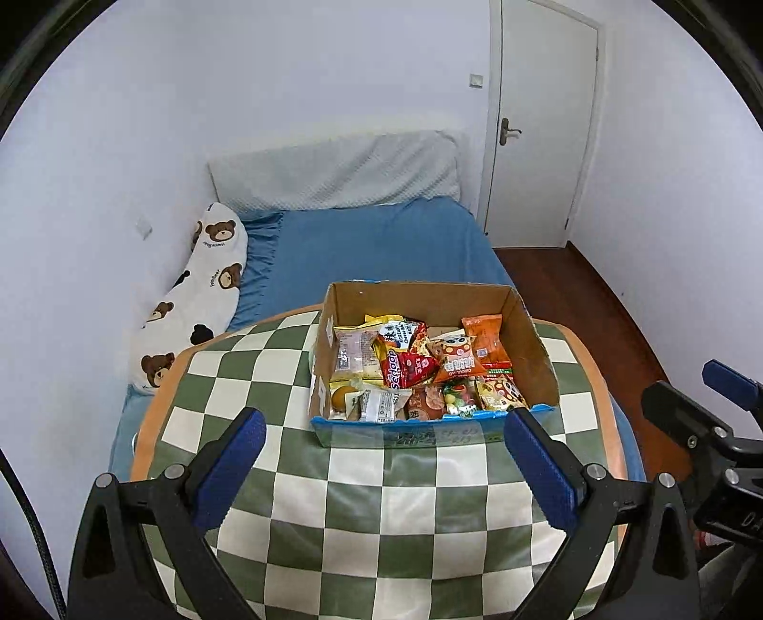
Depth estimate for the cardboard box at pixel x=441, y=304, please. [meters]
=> 0.532 m.
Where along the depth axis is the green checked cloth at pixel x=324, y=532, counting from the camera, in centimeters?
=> 33.3 cm.
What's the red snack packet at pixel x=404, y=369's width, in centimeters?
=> 5.6 cm.
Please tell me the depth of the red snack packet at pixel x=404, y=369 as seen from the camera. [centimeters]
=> 45.6 cm.
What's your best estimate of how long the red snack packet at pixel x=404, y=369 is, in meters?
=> 0.082 m.
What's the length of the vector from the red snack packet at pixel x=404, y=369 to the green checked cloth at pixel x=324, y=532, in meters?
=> 0.283 m.
